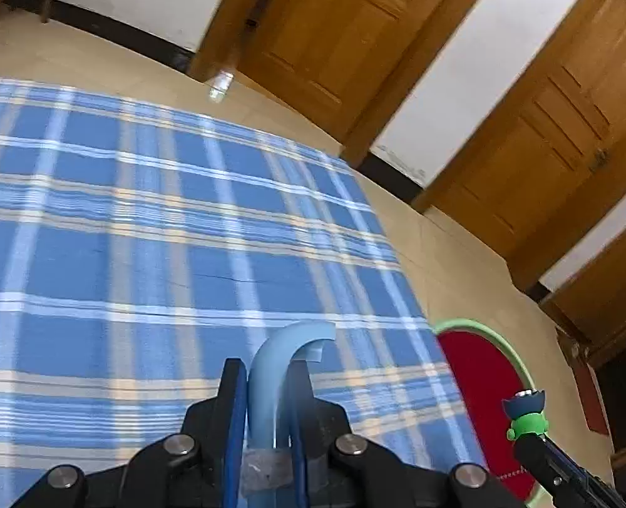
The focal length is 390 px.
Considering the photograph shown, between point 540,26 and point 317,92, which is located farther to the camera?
point 317,92

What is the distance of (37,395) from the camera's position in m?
0.14

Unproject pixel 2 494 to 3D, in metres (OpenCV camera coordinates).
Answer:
(-0.132, 0.104, 0.100)

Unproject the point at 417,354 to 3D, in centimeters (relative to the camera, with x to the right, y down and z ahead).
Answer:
(9.0, 8.4, 31.1)

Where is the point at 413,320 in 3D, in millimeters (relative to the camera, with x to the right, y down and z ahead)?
(92, 59, 339)

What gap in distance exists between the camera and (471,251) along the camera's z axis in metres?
2.07

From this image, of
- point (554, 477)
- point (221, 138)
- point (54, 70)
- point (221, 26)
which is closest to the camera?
point (554, 477)

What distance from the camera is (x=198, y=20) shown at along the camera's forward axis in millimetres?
1560

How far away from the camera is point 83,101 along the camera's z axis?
30.4 cm

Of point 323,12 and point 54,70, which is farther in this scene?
point 323,12

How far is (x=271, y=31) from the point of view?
1890 mm

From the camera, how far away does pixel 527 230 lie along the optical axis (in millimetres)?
2193

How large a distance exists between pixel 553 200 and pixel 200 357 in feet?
7.98

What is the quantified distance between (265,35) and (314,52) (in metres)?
0.31

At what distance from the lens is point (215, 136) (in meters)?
0.37

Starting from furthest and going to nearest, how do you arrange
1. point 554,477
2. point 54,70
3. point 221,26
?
1. point 221,26
2. point 54,70
3. point 554,477

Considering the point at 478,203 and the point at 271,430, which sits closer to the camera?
the point at 271,430

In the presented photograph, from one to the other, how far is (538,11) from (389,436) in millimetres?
1869

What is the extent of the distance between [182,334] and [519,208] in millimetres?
2355

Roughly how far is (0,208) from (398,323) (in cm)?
32.1

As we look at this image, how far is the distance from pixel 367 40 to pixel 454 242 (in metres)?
1.16

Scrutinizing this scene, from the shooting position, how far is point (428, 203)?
1.97m

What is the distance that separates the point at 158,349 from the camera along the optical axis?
19.6cm
